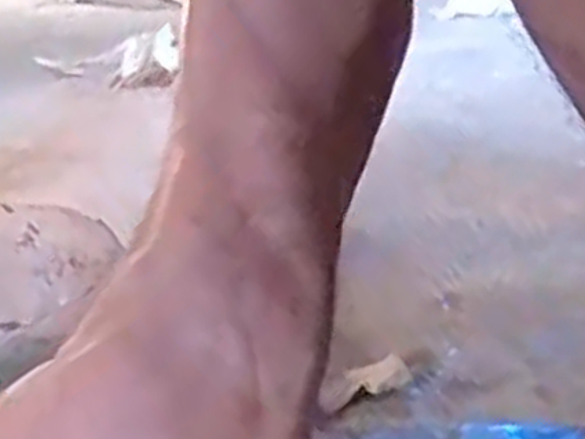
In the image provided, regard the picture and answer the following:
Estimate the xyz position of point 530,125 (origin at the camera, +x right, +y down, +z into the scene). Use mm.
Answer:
(247, -97, 1094)

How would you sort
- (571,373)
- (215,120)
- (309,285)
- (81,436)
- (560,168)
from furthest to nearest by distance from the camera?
(560,168), (571,373), (215,120), (309,285), (81,436)

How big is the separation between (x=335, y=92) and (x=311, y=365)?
0.304 ft

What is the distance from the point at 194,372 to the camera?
0.763ft

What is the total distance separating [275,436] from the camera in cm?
23.7

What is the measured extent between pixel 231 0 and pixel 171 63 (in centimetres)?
136.1

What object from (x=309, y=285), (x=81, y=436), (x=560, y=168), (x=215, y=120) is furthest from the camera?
(x=560, y=168)

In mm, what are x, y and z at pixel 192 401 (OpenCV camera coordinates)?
(-22, 39, 230)

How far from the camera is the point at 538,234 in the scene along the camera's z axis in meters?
0.96

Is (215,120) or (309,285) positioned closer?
(309,285)

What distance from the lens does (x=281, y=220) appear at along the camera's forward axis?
0.26 meters

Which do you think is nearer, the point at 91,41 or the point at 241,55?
the point at 241,55

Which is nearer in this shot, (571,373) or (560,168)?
(571,373)

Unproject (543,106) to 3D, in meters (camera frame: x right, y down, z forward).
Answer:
(0.261, -0.118, 1.101)

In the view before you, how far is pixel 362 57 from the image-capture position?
0.32 metres

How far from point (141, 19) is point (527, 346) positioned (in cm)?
165.6

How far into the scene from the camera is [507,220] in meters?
1.01

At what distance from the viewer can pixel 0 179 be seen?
4.080 ft

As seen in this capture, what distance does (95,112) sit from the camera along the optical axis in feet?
4.89

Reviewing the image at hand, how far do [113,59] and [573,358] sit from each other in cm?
113.7

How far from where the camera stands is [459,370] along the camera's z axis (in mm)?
745

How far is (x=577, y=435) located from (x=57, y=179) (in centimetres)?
79.9

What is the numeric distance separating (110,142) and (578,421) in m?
0.83
